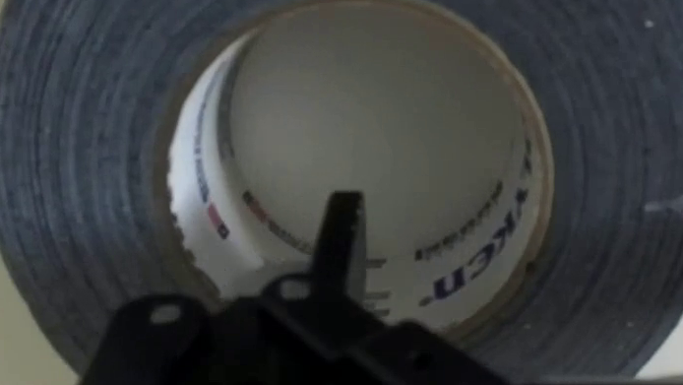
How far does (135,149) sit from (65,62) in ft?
0.069

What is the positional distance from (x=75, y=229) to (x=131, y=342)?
0.057m

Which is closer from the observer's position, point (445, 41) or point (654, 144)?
point (654, 144)

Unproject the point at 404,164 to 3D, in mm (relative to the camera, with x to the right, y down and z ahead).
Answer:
(17, -8, 195)

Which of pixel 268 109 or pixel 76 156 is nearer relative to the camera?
pixel 76 156

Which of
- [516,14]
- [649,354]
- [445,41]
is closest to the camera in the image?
[516,14]

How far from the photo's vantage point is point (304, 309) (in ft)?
0.370

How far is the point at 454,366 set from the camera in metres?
0.091

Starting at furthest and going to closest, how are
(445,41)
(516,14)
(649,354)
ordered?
1. (445,41)
2. (649,354)
3. (516,14)

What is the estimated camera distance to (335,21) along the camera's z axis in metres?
0.184

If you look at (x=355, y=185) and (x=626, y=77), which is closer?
(x=626, y=77)

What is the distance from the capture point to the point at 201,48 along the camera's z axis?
0.142 m

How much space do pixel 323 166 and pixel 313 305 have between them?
3.43 inches

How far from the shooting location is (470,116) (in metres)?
0.188

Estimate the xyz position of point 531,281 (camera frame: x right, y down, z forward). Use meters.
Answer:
(0.040, 0.019, 0.149)

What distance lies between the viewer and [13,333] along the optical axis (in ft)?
0.744

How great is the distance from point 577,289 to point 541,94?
0.140 ft

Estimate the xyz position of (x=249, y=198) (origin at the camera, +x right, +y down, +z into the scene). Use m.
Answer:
(-0.025, 0.001, 0.201)

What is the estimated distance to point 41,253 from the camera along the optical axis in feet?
0.519

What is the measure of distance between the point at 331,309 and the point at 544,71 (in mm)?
61

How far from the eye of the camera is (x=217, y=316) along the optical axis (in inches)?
4.72

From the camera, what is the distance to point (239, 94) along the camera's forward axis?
19.4 cm

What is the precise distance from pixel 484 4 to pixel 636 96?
3.4cm
